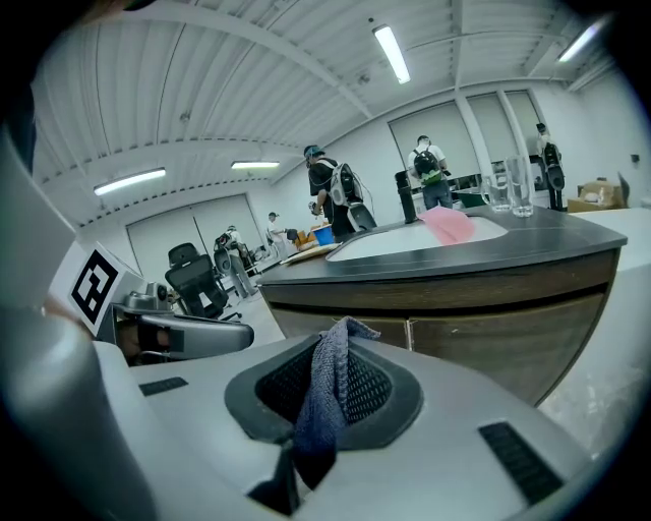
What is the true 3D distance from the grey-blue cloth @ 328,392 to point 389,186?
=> 12.4 feet
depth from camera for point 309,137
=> 10.3 feet
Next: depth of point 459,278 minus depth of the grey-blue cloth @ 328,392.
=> 0.3 feet
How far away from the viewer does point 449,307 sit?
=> 0.6 feet
